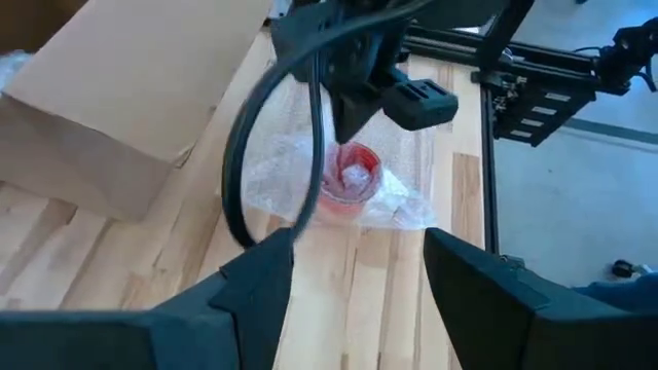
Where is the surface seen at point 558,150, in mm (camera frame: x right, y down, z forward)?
(1082, -180, 1572)

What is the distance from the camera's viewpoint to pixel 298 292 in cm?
43.7

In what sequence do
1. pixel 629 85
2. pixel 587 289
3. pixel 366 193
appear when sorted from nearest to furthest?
pixel 366 193, pixel 629 85, pixel 587 289

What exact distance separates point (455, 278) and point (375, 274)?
38.3 centimetres

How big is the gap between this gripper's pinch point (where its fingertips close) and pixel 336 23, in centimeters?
17.6

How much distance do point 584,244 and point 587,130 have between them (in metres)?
0.638

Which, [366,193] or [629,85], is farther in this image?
[629,85]

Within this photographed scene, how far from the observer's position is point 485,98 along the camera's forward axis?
0.613m

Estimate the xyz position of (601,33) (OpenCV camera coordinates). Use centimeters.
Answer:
(151.5, -86.9, 184.6)

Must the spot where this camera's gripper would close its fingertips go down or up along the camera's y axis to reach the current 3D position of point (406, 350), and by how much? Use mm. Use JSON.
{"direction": "down", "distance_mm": 185}

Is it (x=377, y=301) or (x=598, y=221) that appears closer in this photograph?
(x=377, y=301)

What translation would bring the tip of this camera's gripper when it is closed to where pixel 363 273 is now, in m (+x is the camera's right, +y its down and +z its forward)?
(0.033, 0.098, 0.344)

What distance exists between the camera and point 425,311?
1.434 feet

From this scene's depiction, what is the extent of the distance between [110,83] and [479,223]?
0.482 metres

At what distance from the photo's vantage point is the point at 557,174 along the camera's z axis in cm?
151.0

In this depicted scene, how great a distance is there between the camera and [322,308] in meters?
0.429

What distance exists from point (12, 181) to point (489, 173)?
68.8 cm

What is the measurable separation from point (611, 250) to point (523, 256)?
383 mm

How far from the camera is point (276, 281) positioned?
0.270 feet

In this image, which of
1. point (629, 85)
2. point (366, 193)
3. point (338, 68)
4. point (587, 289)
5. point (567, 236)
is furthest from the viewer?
point (567, 236)

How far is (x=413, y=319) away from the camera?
0.432 metres

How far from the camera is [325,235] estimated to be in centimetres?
47.5

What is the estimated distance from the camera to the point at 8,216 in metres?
0.441

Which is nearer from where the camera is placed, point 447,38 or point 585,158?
point 447,38

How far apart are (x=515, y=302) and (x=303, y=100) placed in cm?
55.5

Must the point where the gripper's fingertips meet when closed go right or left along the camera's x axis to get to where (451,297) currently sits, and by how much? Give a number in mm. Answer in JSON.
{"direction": "right", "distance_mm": 21}

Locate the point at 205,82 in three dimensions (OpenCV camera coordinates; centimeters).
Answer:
(-10.8, -9.0, 28.2)
